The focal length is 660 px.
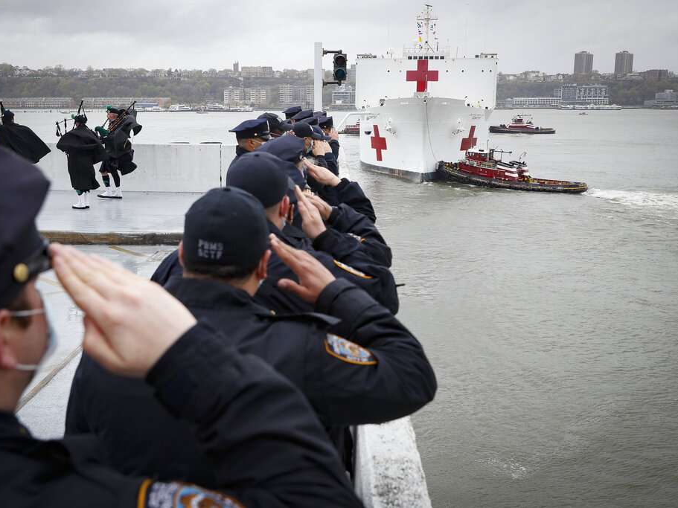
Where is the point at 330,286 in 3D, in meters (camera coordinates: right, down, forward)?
(-0.02, 0.09, 1.78)

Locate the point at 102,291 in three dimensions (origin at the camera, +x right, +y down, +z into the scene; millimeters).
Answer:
(-323, 51, 900)

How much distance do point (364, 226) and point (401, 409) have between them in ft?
6.08

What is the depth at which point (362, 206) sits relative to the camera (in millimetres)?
4063

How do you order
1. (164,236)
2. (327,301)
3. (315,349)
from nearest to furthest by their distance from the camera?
(315,349) → (327,301) → (164,236)

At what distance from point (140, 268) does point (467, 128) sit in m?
22.3

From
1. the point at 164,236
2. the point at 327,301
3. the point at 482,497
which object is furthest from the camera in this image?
the point at 164,236

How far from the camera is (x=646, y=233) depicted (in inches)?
672

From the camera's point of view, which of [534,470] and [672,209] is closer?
[534,470]

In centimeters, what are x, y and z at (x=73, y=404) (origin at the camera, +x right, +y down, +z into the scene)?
(-60, 34, 149)

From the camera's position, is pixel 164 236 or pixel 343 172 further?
pixel 343 172

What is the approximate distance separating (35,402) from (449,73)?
25175 mm

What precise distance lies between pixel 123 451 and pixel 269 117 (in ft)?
16.2

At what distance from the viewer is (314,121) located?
703cm

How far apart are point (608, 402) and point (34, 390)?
5.39m

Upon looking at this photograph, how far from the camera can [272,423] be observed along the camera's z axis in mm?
976

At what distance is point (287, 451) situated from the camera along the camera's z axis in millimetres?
998

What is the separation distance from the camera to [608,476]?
17.3ft

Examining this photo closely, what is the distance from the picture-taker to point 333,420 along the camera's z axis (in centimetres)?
153

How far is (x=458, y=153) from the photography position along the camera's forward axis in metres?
27.6

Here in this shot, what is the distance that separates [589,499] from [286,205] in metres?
3.95

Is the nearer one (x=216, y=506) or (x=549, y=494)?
(x=216, y=506)

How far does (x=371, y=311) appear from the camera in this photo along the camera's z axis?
5.75 ft
